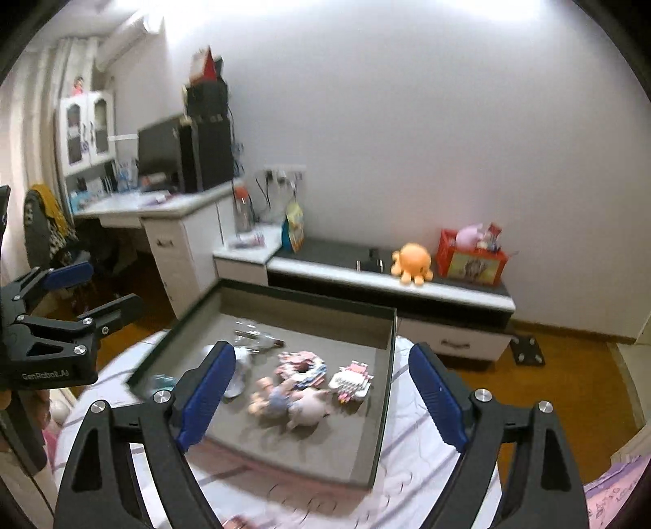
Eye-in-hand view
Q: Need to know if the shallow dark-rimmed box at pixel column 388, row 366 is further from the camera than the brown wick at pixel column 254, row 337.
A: no
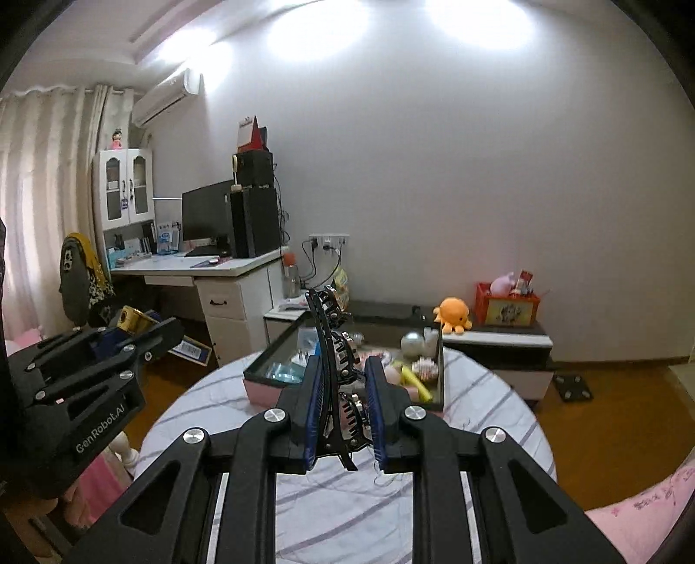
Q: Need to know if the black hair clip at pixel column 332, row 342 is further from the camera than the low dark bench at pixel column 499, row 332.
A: no
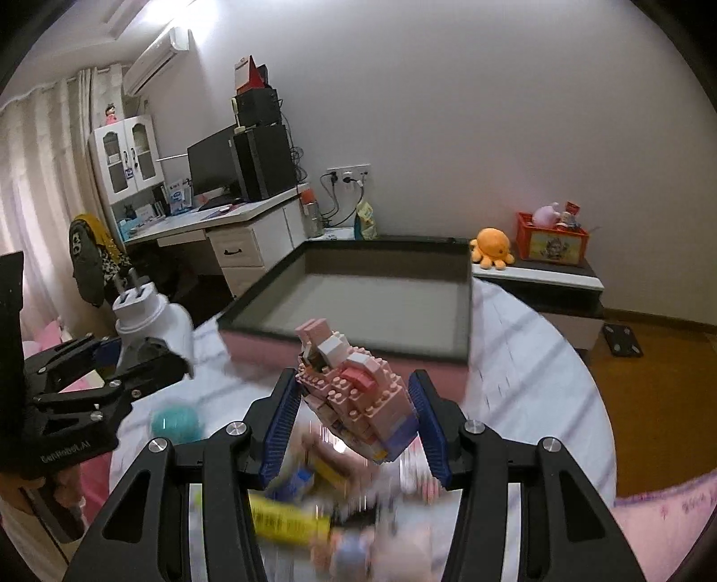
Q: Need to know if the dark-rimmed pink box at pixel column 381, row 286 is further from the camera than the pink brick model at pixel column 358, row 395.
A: yes
